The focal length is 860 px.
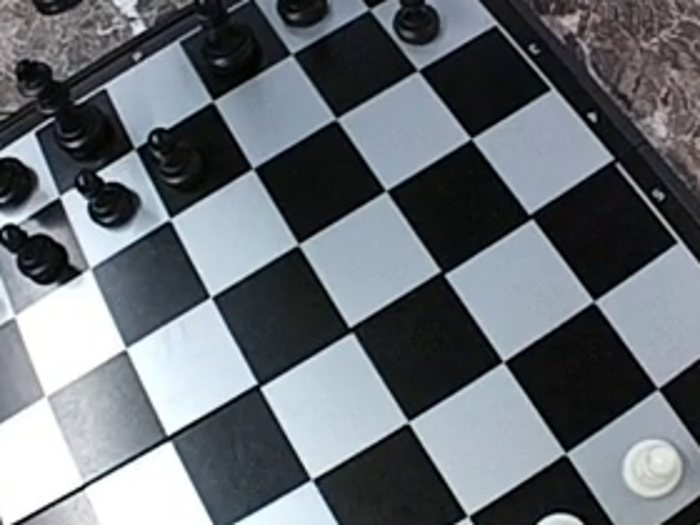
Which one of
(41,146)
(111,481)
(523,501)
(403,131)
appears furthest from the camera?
(41,146)

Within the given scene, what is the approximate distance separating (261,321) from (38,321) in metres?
0.076

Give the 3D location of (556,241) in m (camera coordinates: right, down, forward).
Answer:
(0.061, -0.006, 0.248)

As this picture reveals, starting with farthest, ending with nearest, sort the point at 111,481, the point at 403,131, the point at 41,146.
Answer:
the point at 41,146 > the point at 403,131 > the point at 111,481

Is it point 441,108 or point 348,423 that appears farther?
point 441,108

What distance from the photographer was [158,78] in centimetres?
29.4

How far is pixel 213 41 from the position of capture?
28.1 centimetres

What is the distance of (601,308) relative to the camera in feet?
0.785

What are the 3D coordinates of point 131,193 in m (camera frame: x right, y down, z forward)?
(-0.073, -0.022, 0.280)

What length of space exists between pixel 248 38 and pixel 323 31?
2.6cm

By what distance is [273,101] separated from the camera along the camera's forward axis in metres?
0.282

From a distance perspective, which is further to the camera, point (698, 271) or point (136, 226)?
point (136, 226)

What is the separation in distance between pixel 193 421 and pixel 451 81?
135mm

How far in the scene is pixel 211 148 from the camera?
0.280 meters

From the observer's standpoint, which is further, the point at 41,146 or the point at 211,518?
the point at 41,146

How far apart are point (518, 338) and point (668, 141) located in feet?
0.292

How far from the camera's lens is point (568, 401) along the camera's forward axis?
23.2 centimetres

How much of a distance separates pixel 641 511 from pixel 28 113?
0.809 ft

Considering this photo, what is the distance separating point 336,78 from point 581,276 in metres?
0.104

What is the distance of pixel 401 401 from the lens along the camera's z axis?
0.240 meters

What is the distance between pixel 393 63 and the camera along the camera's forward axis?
0.280 m

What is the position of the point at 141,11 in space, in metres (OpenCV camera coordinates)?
(-0.085, -0.101, 0.330)

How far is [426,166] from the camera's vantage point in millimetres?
264
